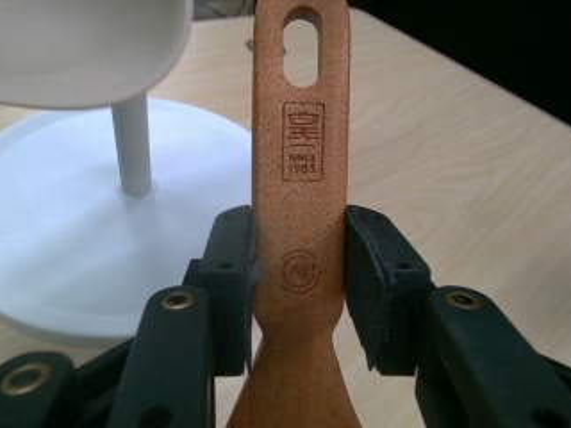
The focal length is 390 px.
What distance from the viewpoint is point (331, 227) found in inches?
3.74

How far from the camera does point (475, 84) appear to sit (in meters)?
0.513

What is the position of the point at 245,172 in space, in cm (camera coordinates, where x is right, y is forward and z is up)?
(-2.9, 27.8, 3.0)

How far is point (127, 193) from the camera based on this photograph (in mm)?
239

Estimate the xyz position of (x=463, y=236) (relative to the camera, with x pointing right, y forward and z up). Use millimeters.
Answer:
(133, 298, -17)

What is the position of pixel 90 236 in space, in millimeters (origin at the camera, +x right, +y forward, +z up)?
(-111, 213, -13)

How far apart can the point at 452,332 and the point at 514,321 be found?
22.8 cm

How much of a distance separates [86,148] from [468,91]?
17.45 inches

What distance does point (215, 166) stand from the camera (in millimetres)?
275

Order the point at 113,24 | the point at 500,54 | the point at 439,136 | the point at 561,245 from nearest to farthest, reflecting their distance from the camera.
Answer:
the point at 113,24
the point at 561,245
the point at 439,136
the point at 500,54

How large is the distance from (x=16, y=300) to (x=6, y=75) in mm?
124

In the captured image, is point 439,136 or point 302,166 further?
point 439,136

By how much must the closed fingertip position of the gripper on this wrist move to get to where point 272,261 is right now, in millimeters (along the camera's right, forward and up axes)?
(-6, -20, -4)

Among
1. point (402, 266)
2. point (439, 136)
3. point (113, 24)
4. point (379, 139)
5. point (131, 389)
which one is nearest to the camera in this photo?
point (131, 389)

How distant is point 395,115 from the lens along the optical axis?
0.410m

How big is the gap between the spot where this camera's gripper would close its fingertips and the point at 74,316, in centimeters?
13.0

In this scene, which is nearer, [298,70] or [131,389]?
[131,389]

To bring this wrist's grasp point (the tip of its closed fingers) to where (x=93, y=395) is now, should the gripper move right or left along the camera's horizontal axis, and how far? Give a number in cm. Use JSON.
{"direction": "left", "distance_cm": 3.5}

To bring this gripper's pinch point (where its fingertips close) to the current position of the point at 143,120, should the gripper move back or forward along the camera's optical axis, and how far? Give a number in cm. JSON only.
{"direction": "forward", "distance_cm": 9.4}

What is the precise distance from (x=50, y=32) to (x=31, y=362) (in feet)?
0.327

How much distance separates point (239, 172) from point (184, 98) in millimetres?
119

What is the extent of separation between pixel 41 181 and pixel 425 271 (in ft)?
0.786

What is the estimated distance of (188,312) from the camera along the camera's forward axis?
64 millimetres

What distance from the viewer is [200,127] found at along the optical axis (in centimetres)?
30.3

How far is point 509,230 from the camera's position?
0.315 meters

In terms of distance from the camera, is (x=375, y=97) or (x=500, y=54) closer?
(x=375, y=97)

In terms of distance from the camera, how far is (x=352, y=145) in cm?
35.2
